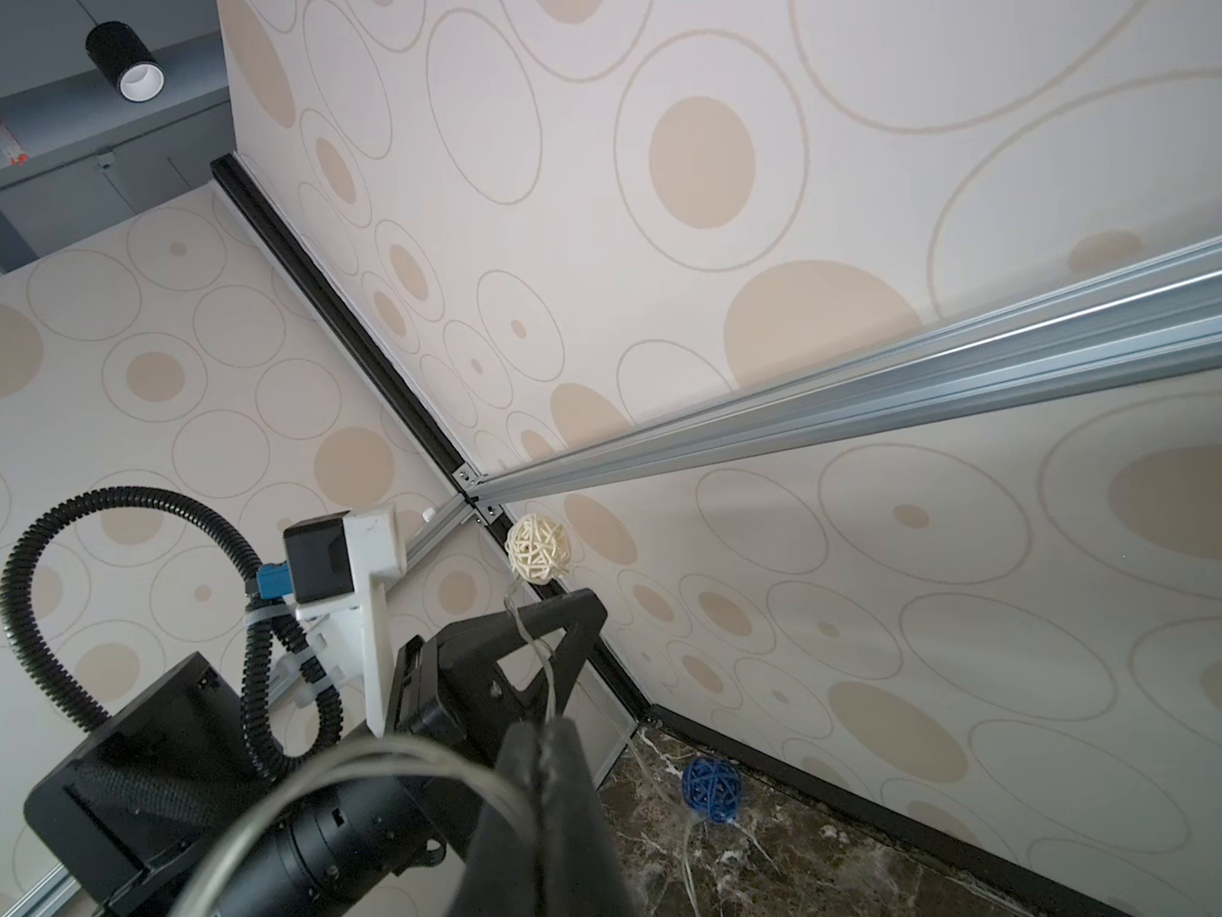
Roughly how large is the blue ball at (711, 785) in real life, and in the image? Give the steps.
True span ≈ 6.5 cm
Endpoints: (704, 815), (718, 759)
Span in pixels = sqrt((718 - 704)^2 + (815 - 759)^2) = 58 px
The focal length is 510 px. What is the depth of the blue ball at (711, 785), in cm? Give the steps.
Distance = focal length * true span / span in pixels = 510 * 6.5 / 58 = 57.2 cm
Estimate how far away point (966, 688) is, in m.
0.357
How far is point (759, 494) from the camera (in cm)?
37.9
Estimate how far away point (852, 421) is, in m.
0.249
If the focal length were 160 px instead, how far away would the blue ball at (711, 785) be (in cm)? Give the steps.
Distance = focal length * true span / span in pixels = 160 * 6.5 / 58 = 17.9 cm
